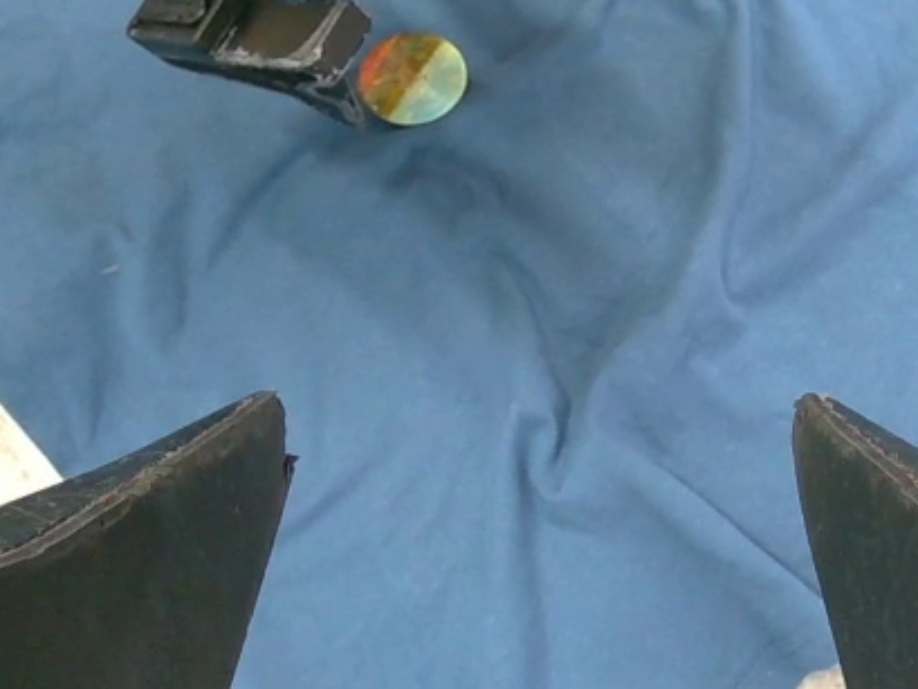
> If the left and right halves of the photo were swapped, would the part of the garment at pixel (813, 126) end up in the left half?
yes
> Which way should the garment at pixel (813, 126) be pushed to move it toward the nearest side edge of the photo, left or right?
right
